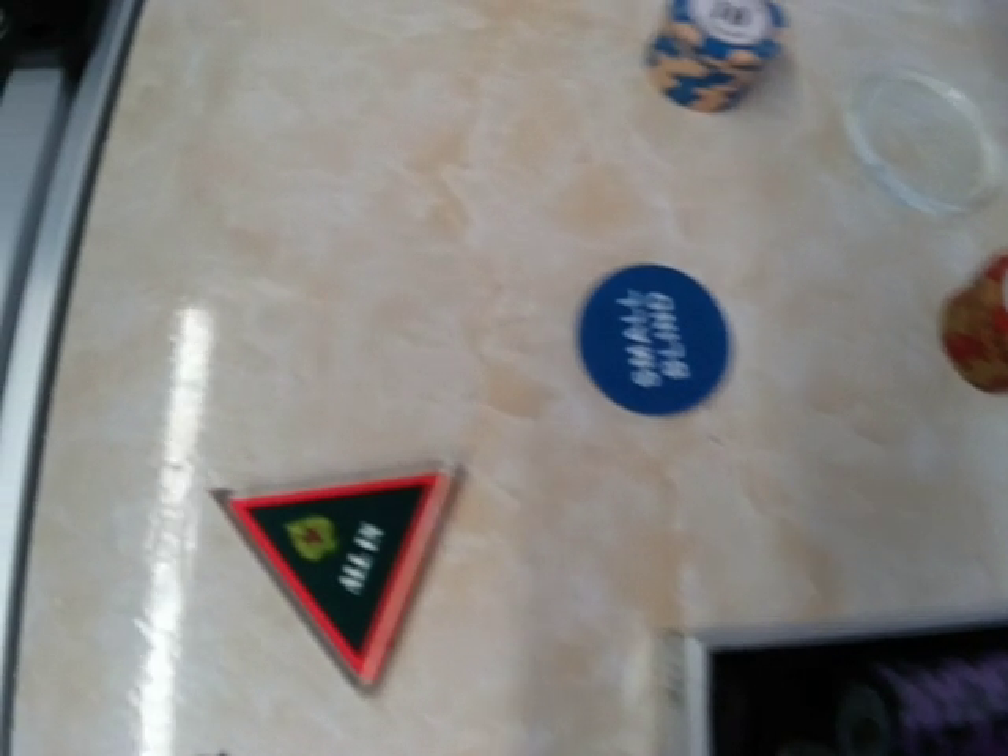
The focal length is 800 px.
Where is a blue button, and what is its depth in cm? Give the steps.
Pixel: (652, 339)
Edges: (580, 340), (728, 340)
Size in pixels = 728 - 580 = 148 px
Actual size ~ 4.7 cm
Depth = focal length * actual size / size in pixels = 800 * 4.7 / 148 = 25.4 cm
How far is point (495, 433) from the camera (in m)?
0.23
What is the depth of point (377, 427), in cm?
23.1
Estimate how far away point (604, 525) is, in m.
0.23
